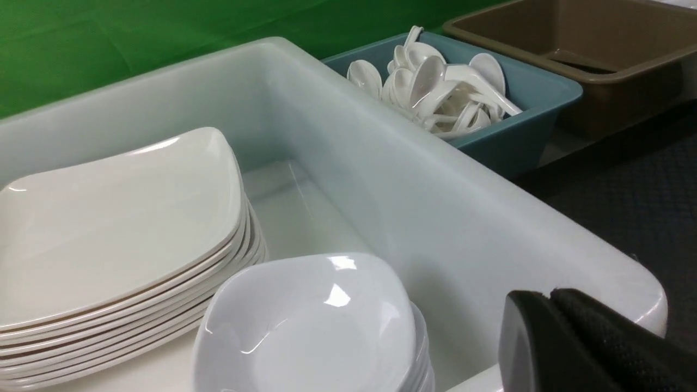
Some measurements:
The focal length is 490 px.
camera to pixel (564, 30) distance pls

About 0.760 metres.

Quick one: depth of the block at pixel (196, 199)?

I don't see any block in this image.

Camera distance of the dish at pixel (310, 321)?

0.307 metres, roughly.

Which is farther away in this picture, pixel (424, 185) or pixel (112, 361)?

Pixel (112, 361) is more distant.

